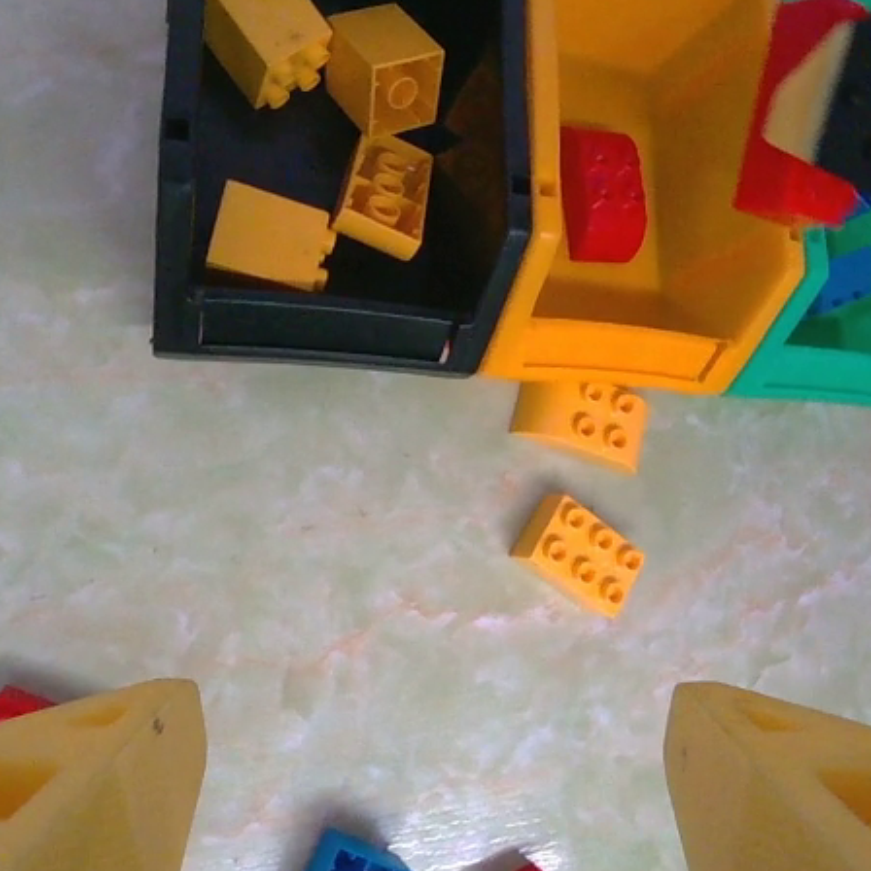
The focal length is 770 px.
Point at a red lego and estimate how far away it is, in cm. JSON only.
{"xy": [601, 166], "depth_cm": 34.1}
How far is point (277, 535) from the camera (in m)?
0.295
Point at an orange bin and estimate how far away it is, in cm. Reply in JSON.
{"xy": [648, 53], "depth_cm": 36.6}
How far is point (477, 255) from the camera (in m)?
0.280
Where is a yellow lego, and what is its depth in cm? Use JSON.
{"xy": [383, 74], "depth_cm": 29.1}
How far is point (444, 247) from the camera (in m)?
0.309
